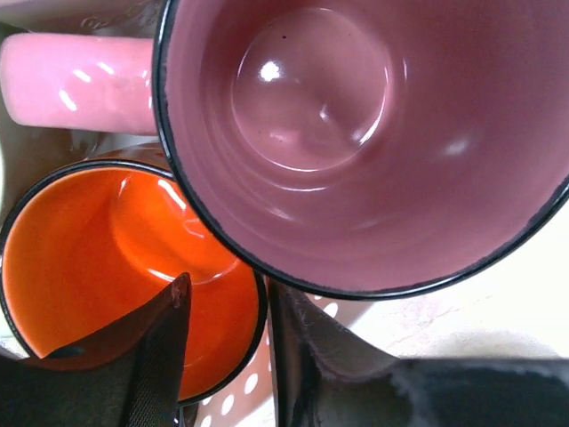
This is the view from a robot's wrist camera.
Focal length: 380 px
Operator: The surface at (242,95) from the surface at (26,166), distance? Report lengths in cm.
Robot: 9.1
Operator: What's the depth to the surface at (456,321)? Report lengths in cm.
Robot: 23.6
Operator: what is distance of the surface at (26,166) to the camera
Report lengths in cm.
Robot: 10.6
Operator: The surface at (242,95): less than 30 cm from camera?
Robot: yes
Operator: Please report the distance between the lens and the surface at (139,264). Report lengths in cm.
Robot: 18.3
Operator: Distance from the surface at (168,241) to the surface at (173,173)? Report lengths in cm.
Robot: 12.1
